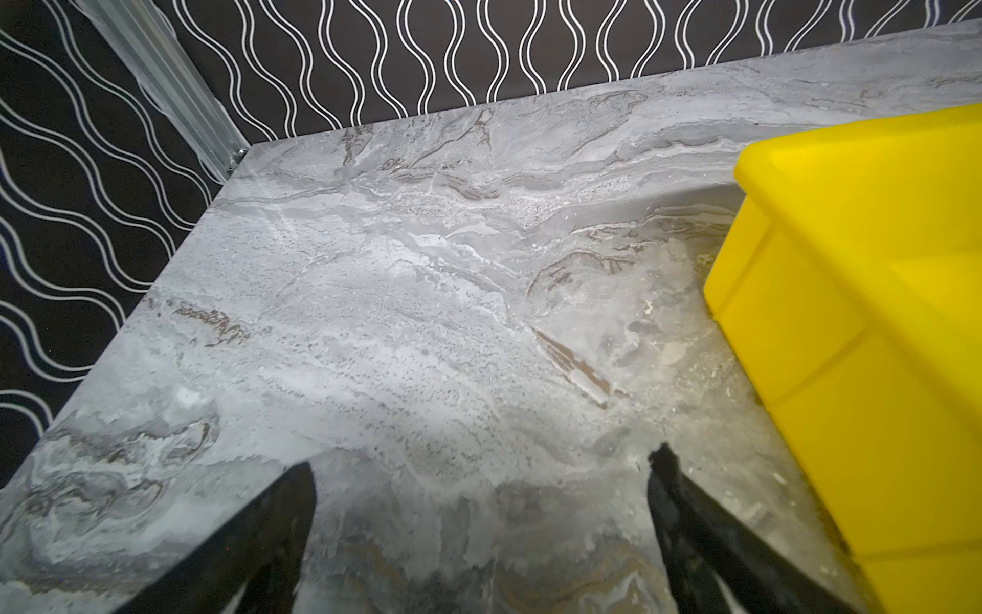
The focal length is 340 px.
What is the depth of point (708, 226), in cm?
22.2
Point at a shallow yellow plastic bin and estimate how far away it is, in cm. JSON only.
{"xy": [844, 284], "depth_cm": 9.7}
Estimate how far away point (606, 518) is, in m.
0.14
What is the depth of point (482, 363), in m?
0.19
